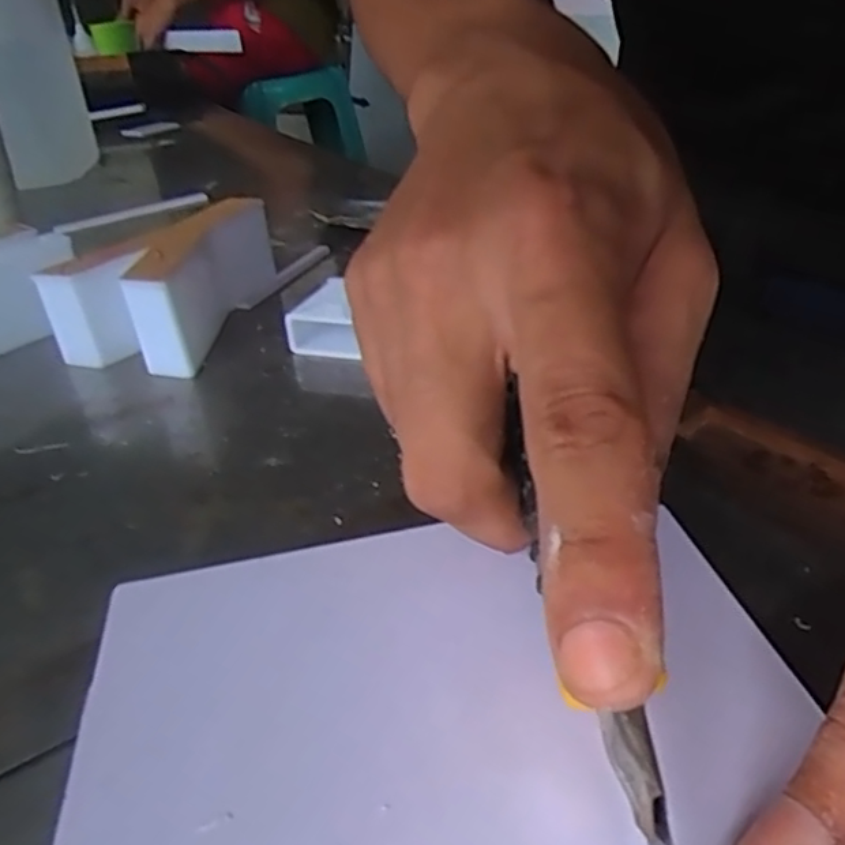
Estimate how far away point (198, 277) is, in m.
0.333
